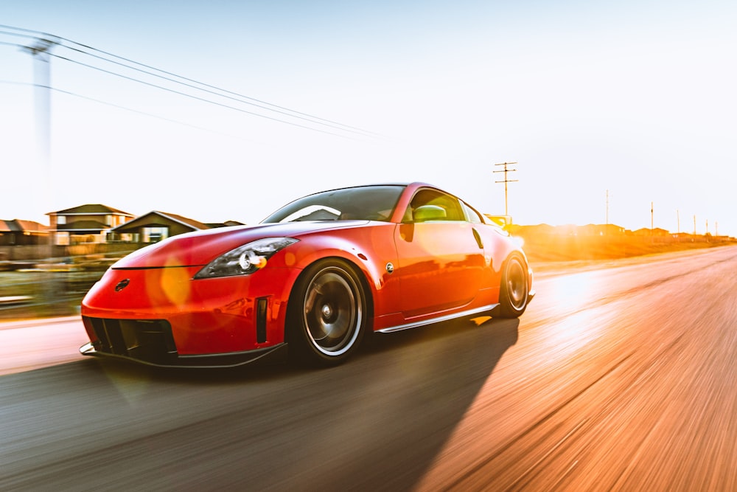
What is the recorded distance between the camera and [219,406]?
2.92 m

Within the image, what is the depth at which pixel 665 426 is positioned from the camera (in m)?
2.65

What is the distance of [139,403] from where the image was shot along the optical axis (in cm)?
296

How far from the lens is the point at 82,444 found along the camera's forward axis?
92.6 inches

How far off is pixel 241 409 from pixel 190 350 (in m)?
0.61

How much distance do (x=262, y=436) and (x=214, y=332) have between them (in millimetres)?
975

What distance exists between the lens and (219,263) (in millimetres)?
3434

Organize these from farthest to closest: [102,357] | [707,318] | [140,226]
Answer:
[140,226] > [707,318] > [102,357]

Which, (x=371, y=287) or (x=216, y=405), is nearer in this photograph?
(x=216, y=405)

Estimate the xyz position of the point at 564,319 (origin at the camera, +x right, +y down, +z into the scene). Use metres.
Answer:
(2.14, 0.80, 6.09)

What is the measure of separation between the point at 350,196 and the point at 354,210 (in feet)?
1.02

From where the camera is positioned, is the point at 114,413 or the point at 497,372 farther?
the point at 497,372

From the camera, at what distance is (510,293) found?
19.8 feet

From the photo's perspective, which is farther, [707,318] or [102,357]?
[707,318]

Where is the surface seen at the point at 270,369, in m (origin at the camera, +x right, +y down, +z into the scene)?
(-0.66, 0.83, 3.78)

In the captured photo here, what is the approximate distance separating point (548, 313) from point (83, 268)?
848 inches

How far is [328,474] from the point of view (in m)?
2.05

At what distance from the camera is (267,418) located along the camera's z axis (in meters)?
2.70

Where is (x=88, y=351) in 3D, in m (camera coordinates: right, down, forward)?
(-1.85, 0.69, 3.69)

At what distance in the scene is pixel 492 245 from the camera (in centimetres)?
574

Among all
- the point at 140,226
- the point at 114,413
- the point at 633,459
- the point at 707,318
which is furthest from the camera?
the point at 140,226

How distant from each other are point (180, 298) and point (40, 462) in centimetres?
126

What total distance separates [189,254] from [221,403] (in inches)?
40.3
